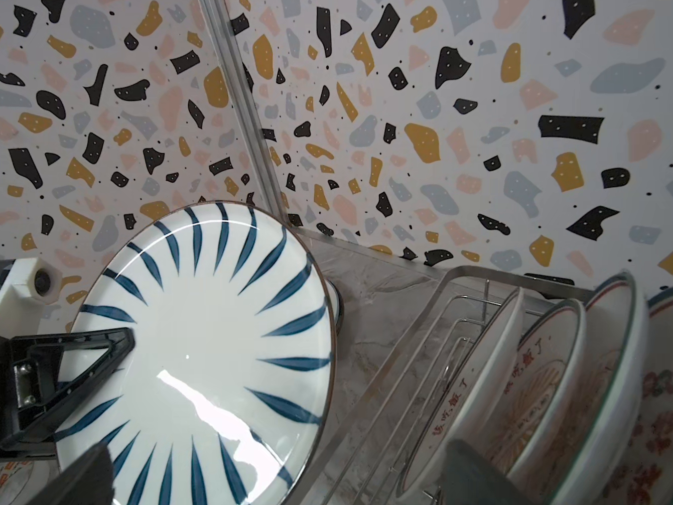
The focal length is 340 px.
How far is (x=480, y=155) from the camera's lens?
0.472 metres

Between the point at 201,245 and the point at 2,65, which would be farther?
the point at 2,65

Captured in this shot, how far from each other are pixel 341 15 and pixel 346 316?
400mm

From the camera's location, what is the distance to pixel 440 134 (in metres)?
0.489

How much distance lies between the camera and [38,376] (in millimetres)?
192

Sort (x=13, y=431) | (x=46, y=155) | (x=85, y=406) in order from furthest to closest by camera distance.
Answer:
(x=46, y=155) → (x=85, y=406) → (x=13, y=431)

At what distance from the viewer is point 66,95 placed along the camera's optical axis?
1.540 ft

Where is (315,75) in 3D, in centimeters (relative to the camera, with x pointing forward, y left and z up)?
(56.1, 4.0, 26.8)

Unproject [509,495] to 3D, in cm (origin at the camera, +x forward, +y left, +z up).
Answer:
(7.7, -3.6, -4.8)

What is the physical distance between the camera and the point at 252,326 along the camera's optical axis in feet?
0.662

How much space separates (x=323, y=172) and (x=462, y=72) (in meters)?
0.289

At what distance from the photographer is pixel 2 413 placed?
0.566 ft

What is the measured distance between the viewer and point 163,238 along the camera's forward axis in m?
0.238

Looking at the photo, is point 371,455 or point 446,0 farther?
point 446,0

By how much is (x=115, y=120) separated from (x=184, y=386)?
0.521 m

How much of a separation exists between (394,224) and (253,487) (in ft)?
1.648

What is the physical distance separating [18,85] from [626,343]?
0.695 m

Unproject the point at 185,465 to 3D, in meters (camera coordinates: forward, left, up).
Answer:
(0.175, 0.086, -0.113)

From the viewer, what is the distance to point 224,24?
610mm

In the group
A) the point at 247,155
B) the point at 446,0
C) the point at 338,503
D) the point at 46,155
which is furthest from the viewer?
the point at 247,155

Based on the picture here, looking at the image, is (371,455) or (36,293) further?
(371,455)

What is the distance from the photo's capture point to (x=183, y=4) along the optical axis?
0.571 meters

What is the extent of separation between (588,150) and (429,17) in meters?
0.219
